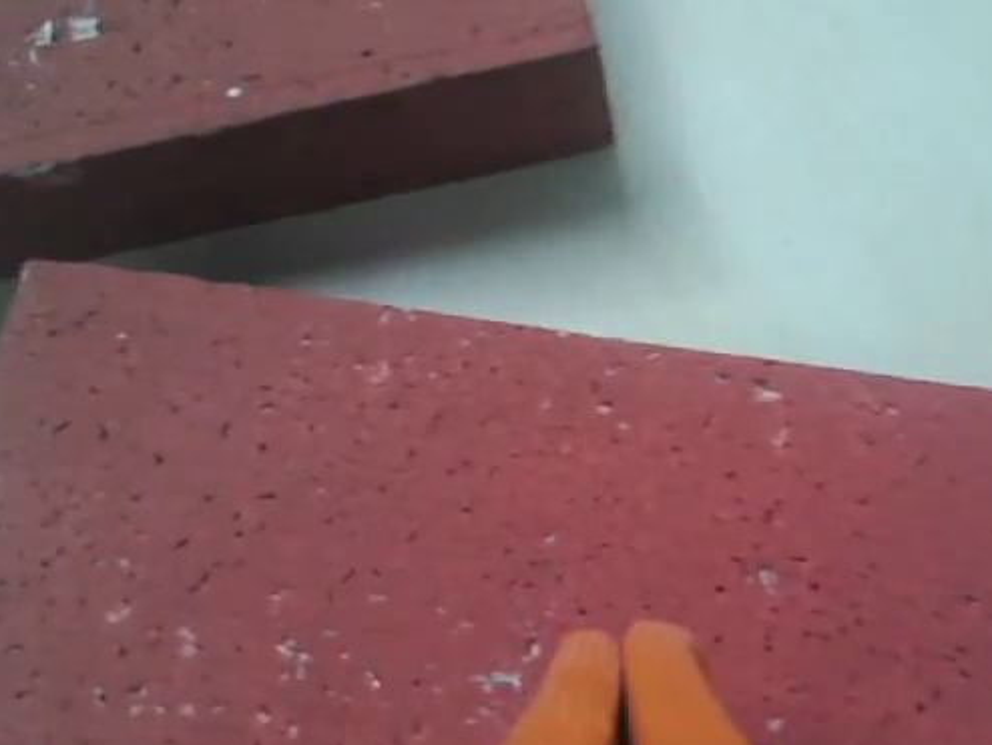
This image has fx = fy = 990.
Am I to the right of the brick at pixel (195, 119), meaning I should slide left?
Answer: yes
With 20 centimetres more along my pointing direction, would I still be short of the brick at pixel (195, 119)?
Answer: no
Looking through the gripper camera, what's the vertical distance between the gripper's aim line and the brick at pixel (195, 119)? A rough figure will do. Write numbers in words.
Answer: six centimetres up
